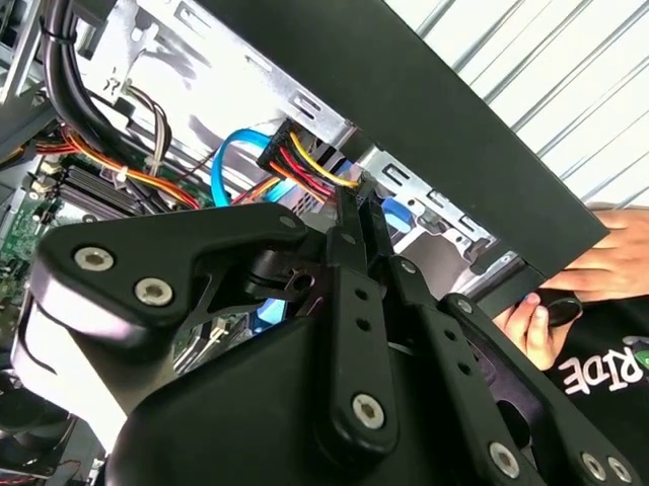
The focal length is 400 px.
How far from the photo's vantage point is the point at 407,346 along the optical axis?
0.327 feet

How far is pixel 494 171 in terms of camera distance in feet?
0.54

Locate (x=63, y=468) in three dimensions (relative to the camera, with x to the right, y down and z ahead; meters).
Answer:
(-0.221, 0.193, 0.337)

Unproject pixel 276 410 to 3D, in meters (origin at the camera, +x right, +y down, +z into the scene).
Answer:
(-0.008, 0.028, 0.065)

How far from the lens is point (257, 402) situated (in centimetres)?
6.5

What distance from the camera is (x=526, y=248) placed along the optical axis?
190 millimetres

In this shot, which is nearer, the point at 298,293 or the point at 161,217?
the point at 161,217

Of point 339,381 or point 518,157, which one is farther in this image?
point 518,157

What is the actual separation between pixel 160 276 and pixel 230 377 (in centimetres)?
2.3

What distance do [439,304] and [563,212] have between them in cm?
9.7

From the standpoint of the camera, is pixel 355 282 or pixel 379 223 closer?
pixel 355 282

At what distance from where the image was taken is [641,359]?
0.54 m

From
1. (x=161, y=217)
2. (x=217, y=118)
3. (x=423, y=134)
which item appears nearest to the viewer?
(x=161, y=217)

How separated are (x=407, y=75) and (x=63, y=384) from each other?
132mm

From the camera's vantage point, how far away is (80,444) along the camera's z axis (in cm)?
35.6

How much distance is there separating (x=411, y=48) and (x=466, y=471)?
124 millimetres

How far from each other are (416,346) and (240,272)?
49mm

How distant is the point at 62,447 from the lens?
1.116ft

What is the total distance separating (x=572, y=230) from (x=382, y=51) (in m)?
0.12

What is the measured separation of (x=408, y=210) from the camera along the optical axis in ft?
0.63

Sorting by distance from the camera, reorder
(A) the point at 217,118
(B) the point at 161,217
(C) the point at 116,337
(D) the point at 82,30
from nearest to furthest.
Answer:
(C) the point at 116,337 < (B) the point at 161,217 < (D) the point at 82,30 < (A) the point at 217,118

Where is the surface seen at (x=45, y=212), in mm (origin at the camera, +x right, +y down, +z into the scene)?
(-230, -24, 328)

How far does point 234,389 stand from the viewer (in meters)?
0.07
